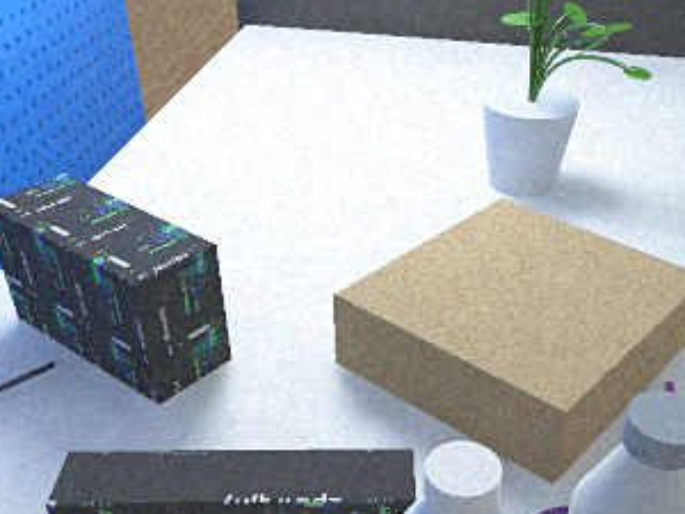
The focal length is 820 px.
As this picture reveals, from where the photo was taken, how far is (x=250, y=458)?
0.470 m

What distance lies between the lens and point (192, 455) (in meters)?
0.474

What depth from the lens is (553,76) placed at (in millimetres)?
1153

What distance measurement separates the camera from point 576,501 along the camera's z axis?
0.315 m

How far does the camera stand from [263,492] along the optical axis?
1.465 ft

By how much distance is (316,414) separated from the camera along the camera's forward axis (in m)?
0.554
